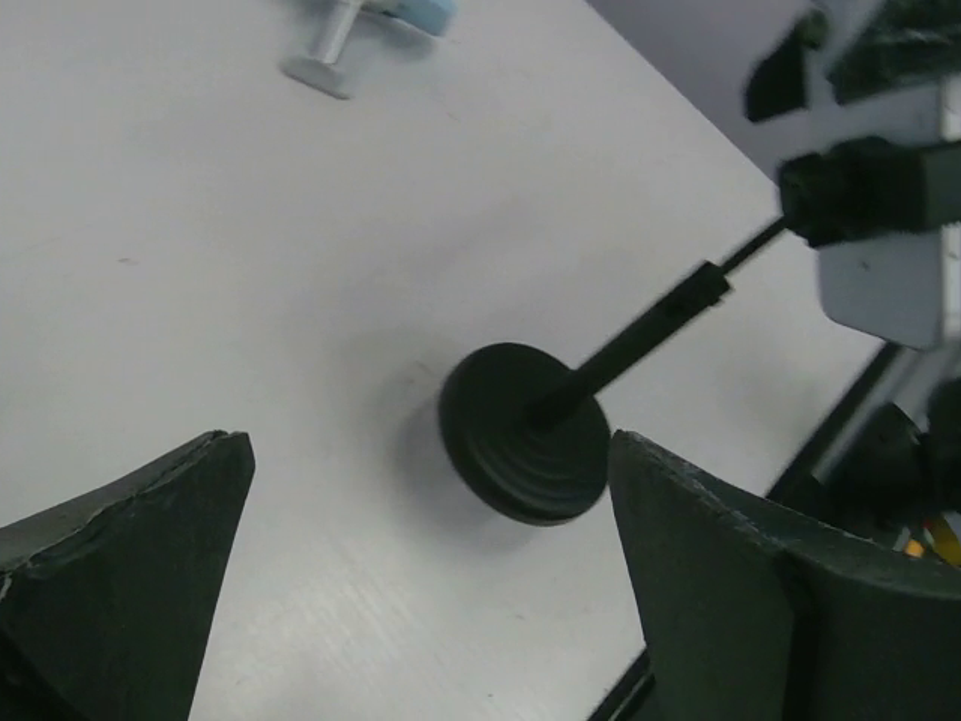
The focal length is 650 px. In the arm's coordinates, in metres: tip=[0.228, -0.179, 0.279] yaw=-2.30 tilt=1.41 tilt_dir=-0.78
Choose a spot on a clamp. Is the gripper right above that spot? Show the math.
Clamp: pixel (882, 188)
Spot straight below the gripper: (287, 620)
Gap right in the image ≈ 0.144 m
Gap up in the image ≈ 0.096 m
Image right, in the arm's axes = (cos(yaw), sin(yaw)) = (cos(-2.30), sin(-2.30)) = (-0.666, -0.746)
Image up, in the arm's axes = (-sin(yaw), cos(yaw)) = (0.746, -0.666)
Move = gap right · image right + gap up · image up = 0.144 · (-0.666, -0.746) + 0.096 · (0.746, -0.666) = (-0.024, -0.171) m
New position = tip + move = (0.228, -0.179) + (-0.024, -0.171) = (0.204, -0.350) m
Distance to move = √((-0.024)² + (-0.171)²) = 0.173 m
Lined up (within 0.02 m)? 0.173 ≥ 0.02, so no
